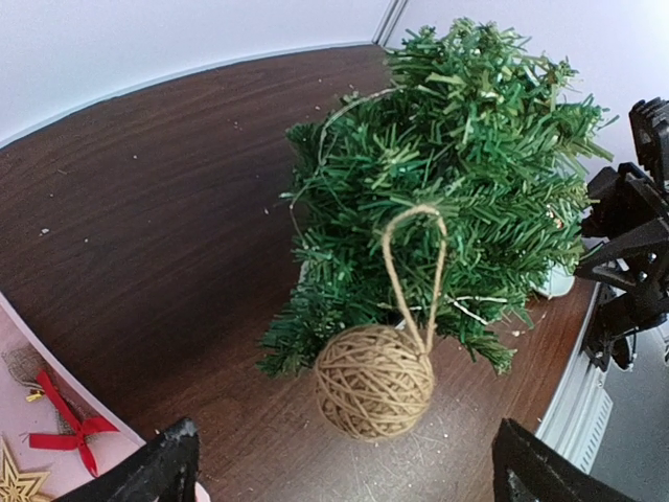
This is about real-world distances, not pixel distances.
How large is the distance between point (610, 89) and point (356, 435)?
71.4 cm

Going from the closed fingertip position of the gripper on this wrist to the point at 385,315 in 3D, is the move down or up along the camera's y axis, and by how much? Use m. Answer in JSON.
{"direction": "up", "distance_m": 0.028}

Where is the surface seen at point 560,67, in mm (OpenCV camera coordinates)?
(94, -84, 116)

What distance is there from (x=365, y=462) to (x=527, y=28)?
2.511ft

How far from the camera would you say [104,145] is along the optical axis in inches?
13.75

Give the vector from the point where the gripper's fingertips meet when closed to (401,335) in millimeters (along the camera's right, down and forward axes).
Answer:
(23, -22, 51)

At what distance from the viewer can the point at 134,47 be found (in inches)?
14.85

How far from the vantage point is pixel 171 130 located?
39.4cm

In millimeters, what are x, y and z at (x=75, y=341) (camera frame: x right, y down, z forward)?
(-239, 71, 246)

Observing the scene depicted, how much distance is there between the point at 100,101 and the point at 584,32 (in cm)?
81.7

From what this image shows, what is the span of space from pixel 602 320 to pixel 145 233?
0.673m

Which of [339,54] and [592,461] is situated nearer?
[592,461]

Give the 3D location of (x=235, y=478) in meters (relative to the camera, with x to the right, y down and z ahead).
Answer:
(-0.089, 0.178, 0.243)

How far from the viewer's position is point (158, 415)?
9.71 inches

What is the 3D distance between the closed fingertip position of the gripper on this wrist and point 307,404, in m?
0.219

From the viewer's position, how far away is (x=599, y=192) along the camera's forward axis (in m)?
0.222

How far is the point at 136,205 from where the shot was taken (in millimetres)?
330

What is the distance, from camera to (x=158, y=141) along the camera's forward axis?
0.379 metres

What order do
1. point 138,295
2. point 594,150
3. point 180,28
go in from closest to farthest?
point 594,150
point 138,295
point 180,28

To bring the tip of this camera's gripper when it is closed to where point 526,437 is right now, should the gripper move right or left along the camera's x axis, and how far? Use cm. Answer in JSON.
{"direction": "right", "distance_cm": 4.7}

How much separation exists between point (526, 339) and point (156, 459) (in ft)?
1.516

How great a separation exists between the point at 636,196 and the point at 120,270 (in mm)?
455

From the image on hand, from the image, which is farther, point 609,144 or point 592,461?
point 609,144

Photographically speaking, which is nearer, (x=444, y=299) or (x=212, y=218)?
(x=444, y=299)

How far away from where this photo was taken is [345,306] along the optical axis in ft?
0.542

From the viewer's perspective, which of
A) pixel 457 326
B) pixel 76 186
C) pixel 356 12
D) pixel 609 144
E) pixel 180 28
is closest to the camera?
pixel 457 326

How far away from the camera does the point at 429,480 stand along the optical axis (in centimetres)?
29.2
